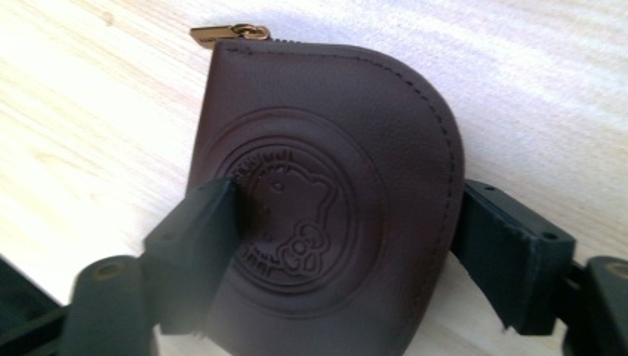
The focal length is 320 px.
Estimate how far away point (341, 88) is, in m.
0.086
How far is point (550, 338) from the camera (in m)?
0.089
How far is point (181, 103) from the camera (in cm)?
13.2
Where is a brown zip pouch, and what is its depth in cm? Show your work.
Location: (328, 131)
Edges: (241, 197), (458, 212)
Span in the image = sqrt((458 - 241)^2 + (212 - 197)^2) = 218 px
True span ≈ 5.6 cm
Distance from the camera = focal length * true span / span in the image = 320 * 5.6 / 218 = 8.2 cm
